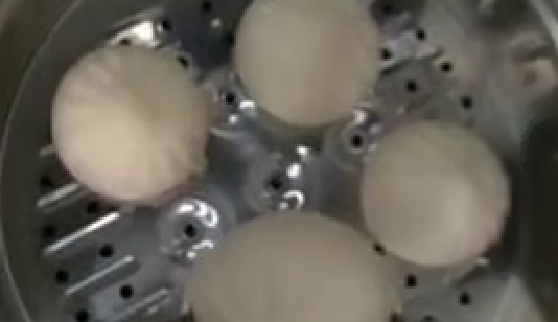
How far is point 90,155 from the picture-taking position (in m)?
0.311

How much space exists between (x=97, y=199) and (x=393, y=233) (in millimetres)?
151

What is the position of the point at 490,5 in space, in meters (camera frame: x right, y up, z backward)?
(0.105, 0.078, -0.346)

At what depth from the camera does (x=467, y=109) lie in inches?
14.98

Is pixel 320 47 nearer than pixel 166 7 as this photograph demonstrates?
Yes

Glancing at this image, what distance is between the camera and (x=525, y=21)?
1.087 feet

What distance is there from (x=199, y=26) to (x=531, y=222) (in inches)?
7.86

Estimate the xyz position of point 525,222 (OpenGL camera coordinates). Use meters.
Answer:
(0.123, -0.031, -0.345)

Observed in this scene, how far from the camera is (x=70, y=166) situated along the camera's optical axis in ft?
1.053

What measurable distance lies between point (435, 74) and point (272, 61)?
10.4 centimetres

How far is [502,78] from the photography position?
14.22 inches

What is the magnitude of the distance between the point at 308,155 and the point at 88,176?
11.5 cm

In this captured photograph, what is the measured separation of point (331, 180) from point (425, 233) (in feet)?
0.191

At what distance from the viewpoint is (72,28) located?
0.356 metres

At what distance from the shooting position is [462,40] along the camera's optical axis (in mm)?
377

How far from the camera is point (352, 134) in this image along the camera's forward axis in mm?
370

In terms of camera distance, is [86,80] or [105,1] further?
[105,1]

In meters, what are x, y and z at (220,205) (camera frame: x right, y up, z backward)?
(-0.030, -0.023, -0.353)

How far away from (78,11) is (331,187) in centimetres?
16.2

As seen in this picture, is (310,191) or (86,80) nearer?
(86,80)

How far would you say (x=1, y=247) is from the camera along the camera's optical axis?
1.062 ft
